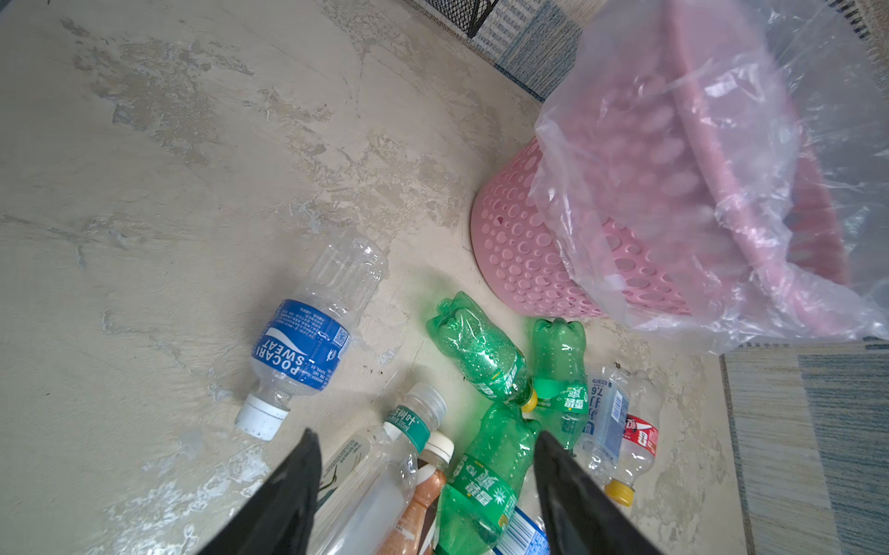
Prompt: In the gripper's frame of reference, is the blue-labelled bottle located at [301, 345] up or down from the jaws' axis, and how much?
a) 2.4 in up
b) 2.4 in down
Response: b

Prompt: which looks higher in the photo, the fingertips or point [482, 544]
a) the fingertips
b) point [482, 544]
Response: a

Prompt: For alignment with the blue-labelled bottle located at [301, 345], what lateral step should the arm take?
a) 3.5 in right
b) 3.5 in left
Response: b

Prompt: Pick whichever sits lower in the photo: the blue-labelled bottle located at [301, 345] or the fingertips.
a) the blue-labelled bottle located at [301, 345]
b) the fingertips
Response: b

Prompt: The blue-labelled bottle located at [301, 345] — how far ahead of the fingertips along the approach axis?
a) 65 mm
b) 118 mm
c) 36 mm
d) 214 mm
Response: b

